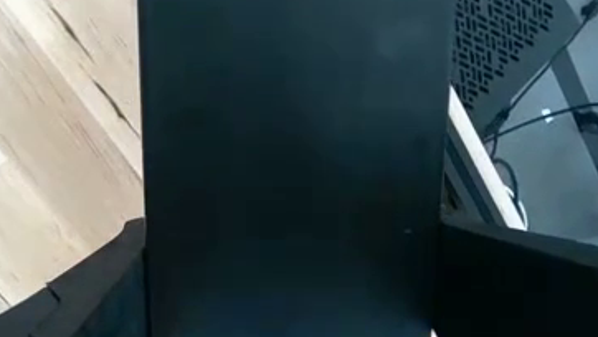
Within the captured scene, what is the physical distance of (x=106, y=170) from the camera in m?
0.26

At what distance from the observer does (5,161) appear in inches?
9.26

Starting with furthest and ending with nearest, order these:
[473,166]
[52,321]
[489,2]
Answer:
[489,2] → [473,166] → [52,321]

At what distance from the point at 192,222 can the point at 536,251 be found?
5.1cm

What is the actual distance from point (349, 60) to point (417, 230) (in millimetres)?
31

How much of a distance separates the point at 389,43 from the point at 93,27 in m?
0.20

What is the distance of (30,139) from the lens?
0.24 meters

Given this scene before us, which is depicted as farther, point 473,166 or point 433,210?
point 473,166

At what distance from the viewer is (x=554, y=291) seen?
7.3 cm

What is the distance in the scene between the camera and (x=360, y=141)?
88 mm

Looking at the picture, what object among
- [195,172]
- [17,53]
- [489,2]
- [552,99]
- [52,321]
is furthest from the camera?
[552,99]

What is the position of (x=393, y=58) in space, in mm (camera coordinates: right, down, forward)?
(15, -17, 86)

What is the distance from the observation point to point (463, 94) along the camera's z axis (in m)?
0.68

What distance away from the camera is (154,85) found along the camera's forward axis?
0.08 m

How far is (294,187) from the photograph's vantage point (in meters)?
0.09

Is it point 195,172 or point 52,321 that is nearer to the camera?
point 52,321

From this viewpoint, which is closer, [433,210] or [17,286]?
[433,210]

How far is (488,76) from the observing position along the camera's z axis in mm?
691

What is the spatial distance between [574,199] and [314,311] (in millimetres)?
1707

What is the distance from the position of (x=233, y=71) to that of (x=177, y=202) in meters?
0.02

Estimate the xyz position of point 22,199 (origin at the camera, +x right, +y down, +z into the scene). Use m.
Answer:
(-0.131, 0.015, 0.241)

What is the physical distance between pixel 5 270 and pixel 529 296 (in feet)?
0.79

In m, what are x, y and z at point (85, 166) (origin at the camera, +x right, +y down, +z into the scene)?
(-0.104, -0.001, 0.251)
